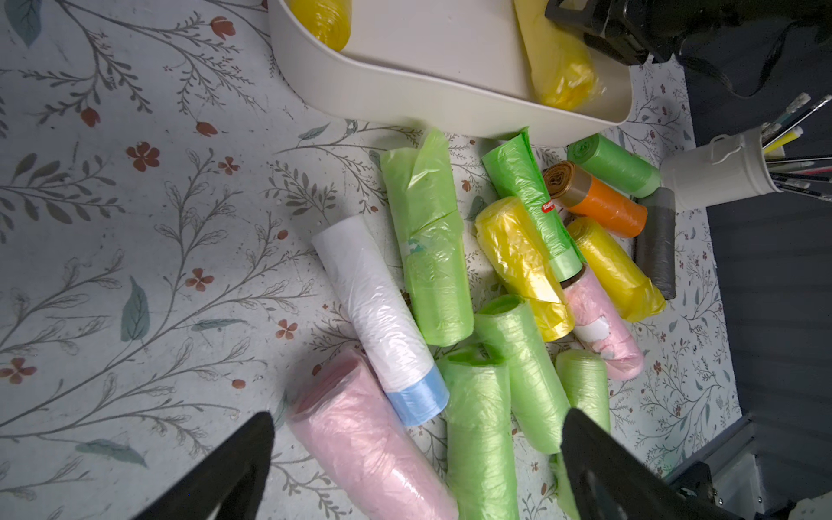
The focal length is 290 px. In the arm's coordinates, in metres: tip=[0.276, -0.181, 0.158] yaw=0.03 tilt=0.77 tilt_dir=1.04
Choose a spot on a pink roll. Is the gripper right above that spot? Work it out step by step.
Pink roll: pixel (345, 423)
Spot straight below the gripper: (338, 367)
Error right in the image ≈ 0.003 m
Error up in the image ≈ -0.029 m
Image right, in the arm's axes = (cos(yaw), sin(yaw)) = (cos(0.03), sin(0.03)) = (1.000, 0.030)
Image up, in the arm's axes = (-sin(yaw), cos(yaw)) = (-0.030, 1.000)
Move = error right × image right + error up × image up = 0.003 × (1.000, 0.030) + (-0.029) × (-0.030, 1.000) = (0.004, -0.029) m
Target = tip + move = (0.276, -0.181) + (0.004, -0.029) = (0.280, -0.210) m
Distance to move = √(0.004² + (-0.029)²) = 0.029 m
Lined up (within 0.02 m)? 0.029 ≥ 0.02, so no
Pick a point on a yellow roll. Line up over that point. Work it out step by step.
Yellow roll: pixel (509, 239)
Spot straight below the gripper: (338, 367)
Error right in the image ≈ 0.145 m
Error up in the image ≈ 0.095 m
Image right, in the arm's axes = (cos(yaw), sin(yaw)) = (cos(0.03), sin(0.03)) = (1.000, 0.030)
Image up, in the arm's axes = (-sin(yaw), cos(yaw)) = (-0.030, 1.000)
Move = error right × image right + error up × image up = 0.145 × (1.000, 0.030) + 0.095 × (-0.030, 1.000) = (0.142, 0.099) m
Target = tip + move = (0.276, -0.181) + (0.142, 0.099) = (0.418, -0.082) m
Distance to move = √(0.142² + 0.099²) = 0.173 m
Lined up to begin with (within 0.02 m)? 0.173 ≥ 0.02, so no
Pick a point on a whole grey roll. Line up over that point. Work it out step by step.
Whole grey roll: pixel (654, 246)
Spot straight below the gripper: (338, 367)
Error right in the image ≈ 0.419 m
Error up in the image ≈ 0.116 m
Image right, in the arm's axes = (cos(yaw), sin(yaw)) = (cos(0.03), sin(0.03)) = (1.000, 0.030)
Image up, in the arm's axes = (-sin(yaw), cos(yaw)) = (-0.030, 1.000)
Move = error right × image right + error up × image up = 0.419 × (1.000, 0.030) + 0.116 × (-0.030, 1.000) = (0.416, 0.129) m
Target = tip + move = (0.276, -0.181) + (0.416, 0.129) = (0.692, -0.052) m
Distance to move = √(0.416² + 0.129²) = 0.436 m
Lined up to begin with (within 0.02 m)? 0.436 ≥ 0.02, so no
